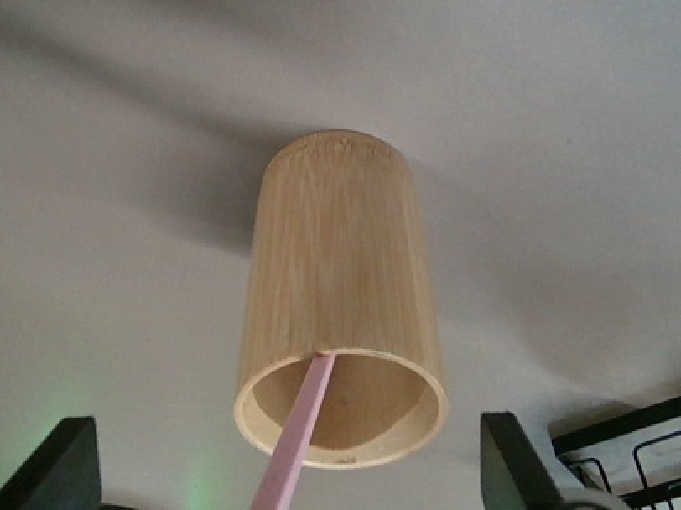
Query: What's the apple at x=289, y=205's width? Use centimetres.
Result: Not in view.
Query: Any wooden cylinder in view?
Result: Yes.
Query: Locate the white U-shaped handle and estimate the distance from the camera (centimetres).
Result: Not in view.
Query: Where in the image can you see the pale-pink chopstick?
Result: x=287, y=468
